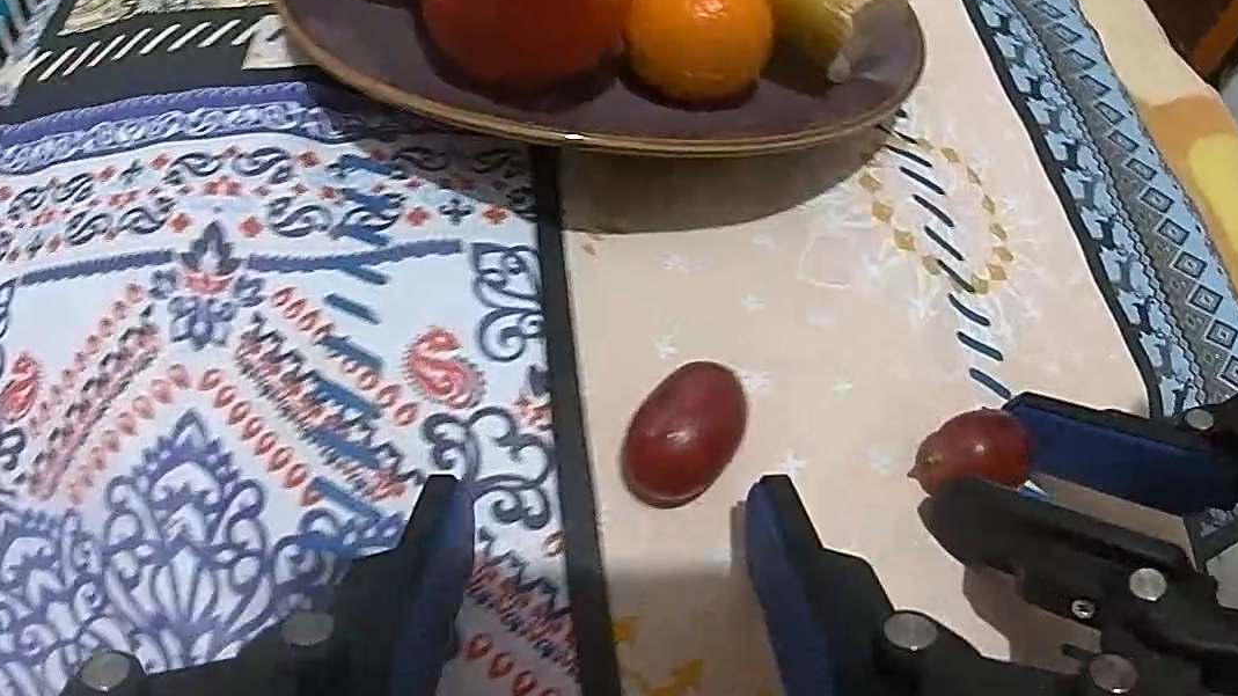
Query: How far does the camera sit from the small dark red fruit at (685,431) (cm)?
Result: 12.6
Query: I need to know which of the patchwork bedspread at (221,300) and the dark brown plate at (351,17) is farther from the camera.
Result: dark brown plate
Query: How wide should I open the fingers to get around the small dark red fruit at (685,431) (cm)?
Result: 1.9
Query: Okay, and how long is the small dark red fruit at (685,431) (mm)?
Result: 29
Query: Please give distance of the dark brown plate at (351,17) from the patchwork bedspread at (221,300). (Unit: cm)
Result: 8.1
